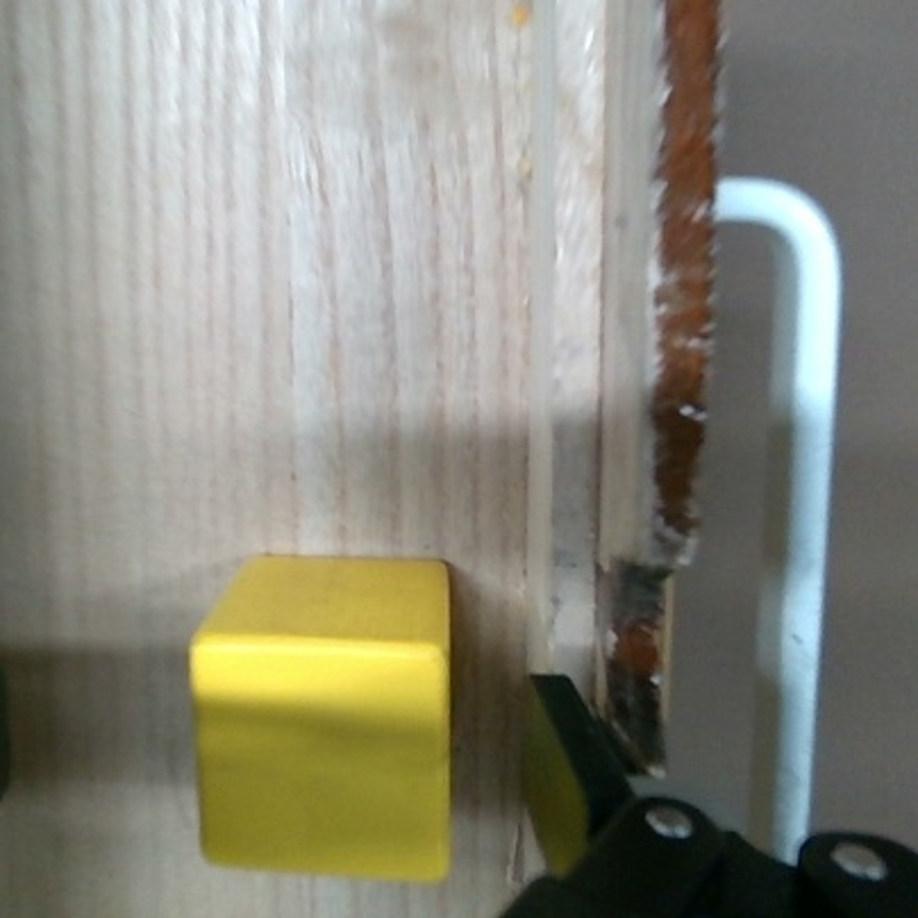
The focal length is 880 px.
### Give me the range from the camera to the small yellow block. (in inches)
roughly 6.5 in

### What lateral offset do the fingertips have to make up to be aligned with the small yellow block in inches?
right by 0.3 in

